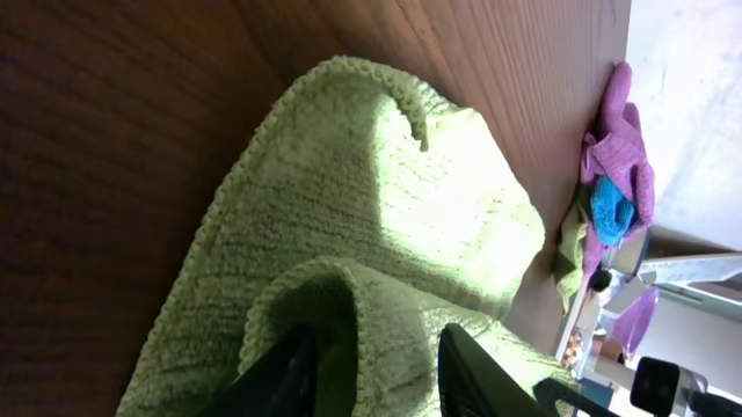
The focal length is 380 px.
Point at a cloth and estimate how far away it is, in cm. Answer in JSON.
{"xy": [611, 207], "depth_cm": 45.2}
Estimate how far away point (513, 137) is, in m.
0.229
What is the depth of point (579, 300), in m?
1.133
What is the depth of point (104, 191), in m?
0.064
